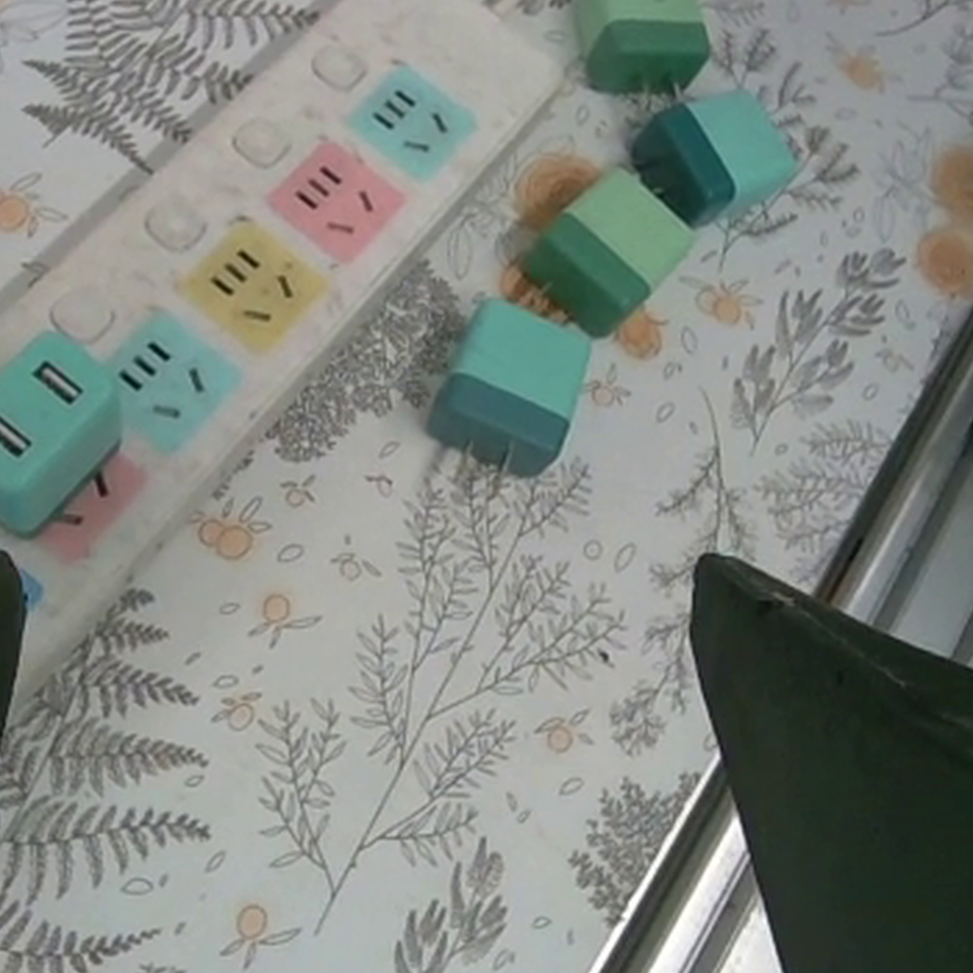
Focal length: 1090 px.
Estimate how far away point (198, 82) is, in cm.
39.2
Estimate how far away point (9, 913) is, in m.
0.29
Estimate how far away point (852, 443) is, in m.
0.39
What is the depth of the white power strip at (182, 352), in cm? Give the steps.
Actual span ≈ 8.0 cm
Endpoints: (75, 245), (262, 432)
Span in pixels = sqrt((262 - 75)^2 + (432 - 245)^2) = 264 px
Depth = focal length * actual span / span in pixels = 1090 * 8.0 / 264 = 33.0 cm
